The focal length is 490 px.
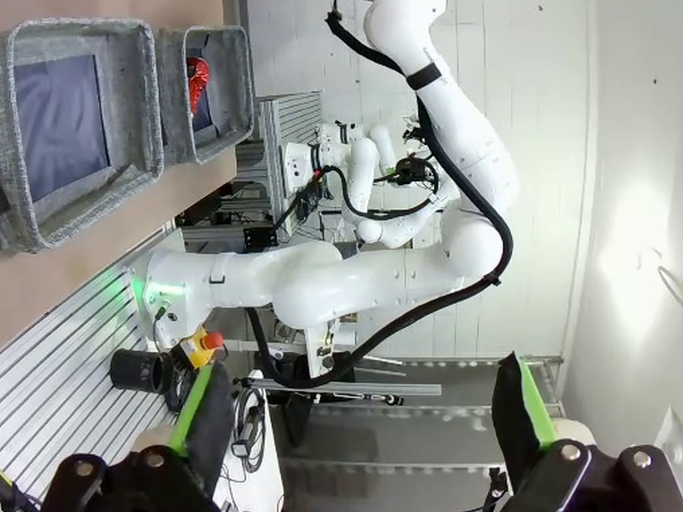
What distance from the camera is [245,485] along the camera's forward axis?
3.978 feet

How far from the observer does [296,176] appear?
2122mm

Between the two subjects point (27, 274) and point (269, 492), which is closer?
point (27, 274)

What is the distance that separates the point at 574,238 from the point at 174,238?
3445mm

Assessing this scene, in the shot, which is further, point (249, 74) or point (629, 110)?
point (629, 110)

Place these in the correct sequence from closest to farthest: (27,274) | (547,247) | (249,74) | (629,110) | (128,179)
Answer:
(27,274)
(128,179)
(249,74)
(629,110)
(547,247)

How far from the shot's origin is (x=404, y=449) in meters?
3.58

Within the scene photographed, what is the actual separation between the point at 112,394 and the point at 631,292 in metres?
3.04

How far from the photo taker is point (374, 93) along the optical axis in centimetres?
353.8

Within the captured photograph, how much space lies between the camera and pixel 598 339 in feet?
10.77

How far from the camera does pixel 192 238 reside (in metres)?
2.22

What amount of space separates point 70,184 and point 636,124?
10.225 feet

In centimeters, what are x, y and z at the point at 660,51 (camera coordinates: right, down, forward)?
(181.3, -114.4, 216.7)

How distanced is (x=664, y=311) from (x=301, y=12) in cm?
322.1

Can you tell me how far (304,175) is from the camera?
7.032 feet

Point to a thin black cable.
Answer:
[507, 245]

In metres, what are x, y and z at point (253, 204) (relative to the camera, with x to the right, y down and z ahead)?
(-0.523, -0.303, 2.864)

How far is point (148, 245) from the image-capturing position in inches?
38.82
